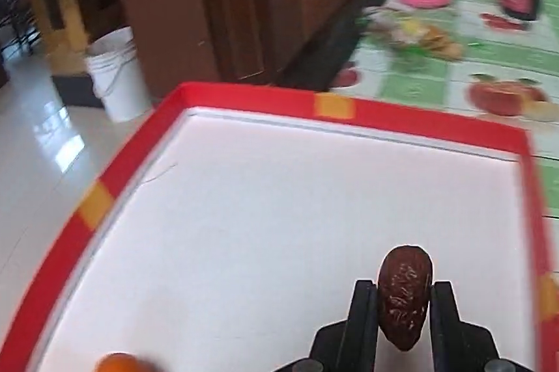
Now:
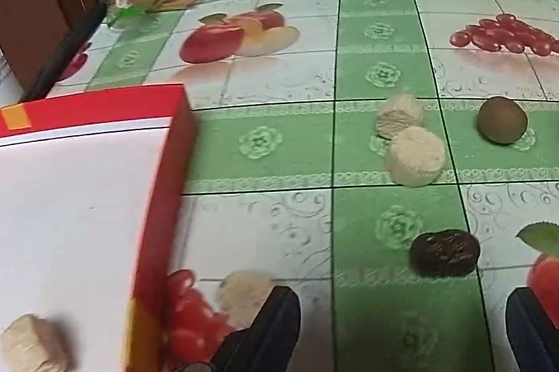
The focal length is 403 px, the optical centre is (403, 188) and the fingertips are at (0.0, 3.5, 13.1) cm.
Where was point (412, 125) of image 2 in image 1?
out of view
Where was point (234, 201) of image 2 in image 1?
out of view
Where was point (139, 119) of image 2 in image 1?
[482, 148]
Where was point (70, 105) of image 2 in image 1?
[409, 117]
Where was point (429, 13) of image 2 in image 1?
out of view
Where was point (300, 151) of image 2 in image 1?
out of view
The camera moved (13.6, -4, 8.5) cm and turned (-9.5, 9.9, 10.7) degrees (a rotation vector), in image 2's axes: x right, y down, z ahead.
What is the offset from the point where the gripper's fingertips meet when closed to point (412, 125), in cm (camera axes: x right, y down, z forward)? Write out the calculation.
In image 1: out of view, so can't triangulate
Depth by eye ≈ 19.0 cm
Right of the camera = (x - centre x) × depth / focal length = (412 - 403) × 19.0 / 403 = 0.4 cm
Down from the camera = (y - centre y) × depth / focal length = (125 - 188) × 19.0 / 403 = -3.0 cm
From the fingertips = (right, down, depth) - fingertips = (0.4, -3.0, 19.0) - (0.0, 3.5, 13.1) = (0.4, -6.5, 5.9) cm
Between the fingers? no
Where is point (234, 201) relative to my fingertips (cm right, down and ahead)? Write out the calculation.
In image 1: out of view, so can't triangulate
Depth by eye ≈ 17.4 cm
Right of the camera ≈ -7.8 cm
Down from the camera ≈ 0.6 cm
From the fingertips = (right, down, depth) - fingertips = (-7.8, 0.6, 17.4) - (0.0, 3.5, 13.1) = (-7.8, -2.9, 4.3) cm
Between the fingers? no
